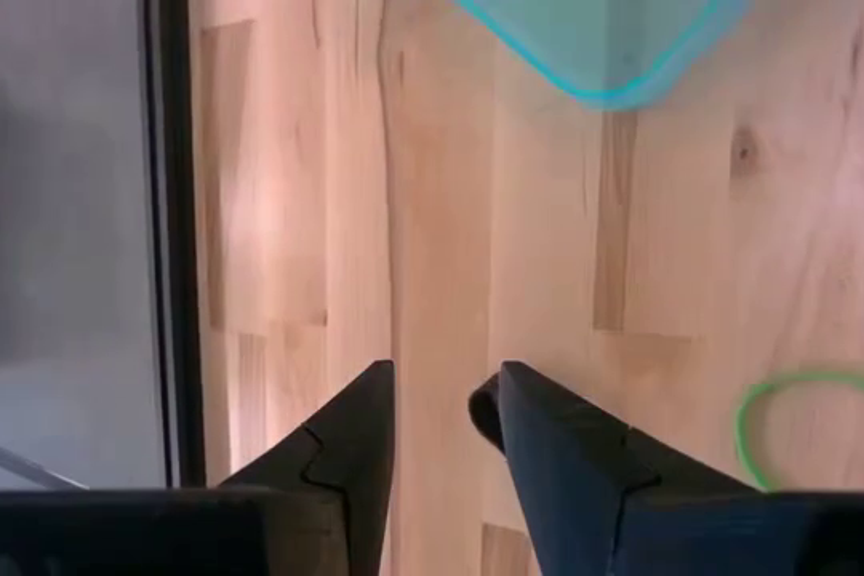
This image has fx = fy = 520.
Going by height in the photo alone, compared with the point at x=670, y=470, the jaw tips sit higher.
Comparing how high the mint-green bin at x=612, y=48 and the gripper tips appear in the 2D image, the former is higher.
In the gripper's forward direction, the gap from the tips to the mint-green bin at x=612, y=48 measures 11.8 cm.
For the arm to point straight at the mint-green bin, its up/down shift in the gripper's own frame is 7.6 cm up.
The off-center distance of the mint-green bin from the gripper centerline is 6.9 cm right.
